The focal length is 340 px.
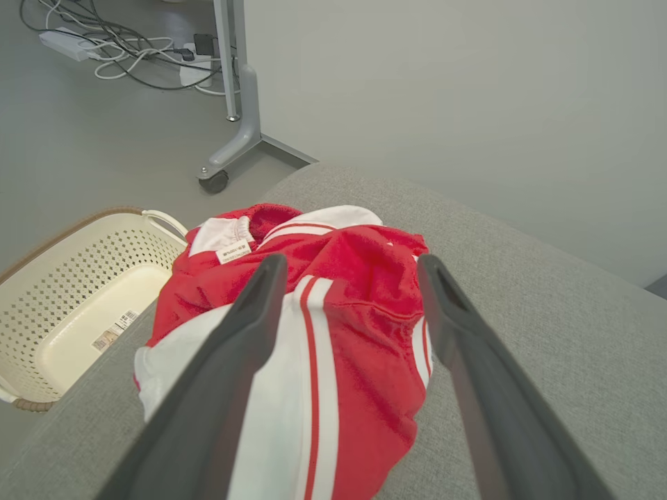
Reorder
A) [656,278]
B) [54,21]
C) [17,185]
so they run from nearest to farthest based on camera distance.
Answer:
[656,278]
[17,185]
[54,21]

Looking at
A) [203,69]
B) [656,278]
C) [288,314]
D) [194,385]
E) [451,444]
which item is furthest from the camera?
[203,69]

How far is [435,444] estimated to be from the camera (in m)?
0.237

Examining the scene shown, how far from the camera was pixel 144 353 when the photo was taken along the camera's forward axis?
0.696 feet

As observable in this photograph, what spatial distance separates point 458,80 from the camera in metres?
0.553

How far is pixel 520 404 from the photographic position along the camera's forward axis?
0.058m

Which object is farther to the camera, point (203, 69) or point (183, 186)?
point (203, 69)

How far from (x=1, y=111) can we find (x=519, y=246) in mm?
1431

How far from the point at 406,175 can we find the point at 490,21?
13.01 inches

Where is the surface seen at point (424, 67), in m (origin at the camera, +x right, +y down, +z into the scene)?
(0.158, -0.317, 0.568)

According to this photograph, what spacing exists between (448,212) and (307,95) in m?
0.496

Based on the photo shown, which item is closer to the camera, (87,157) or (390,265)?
(390,265)

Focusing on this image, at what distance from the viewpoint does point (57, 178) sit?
0.899 metres

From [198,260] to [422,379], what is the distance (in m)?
0.196

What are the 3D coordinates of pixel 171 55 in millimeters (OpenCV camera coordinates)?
(-569, -688, 1213)

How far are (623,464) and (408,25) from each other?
0.618 m

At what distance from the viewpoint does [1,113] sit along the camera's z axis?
1028mm

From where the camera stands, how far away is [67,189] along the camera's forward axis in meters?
0.879

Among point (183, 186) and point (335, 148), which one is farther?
point (183, 186)

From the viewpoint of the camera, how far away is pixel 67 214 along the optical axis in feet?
2.736

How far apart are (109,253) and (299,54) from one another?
526mm

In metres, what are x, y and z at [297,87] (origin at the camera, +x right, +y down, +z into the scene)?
(-0.078, -0.357, 0.743)

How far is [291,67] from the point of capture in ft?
2.346
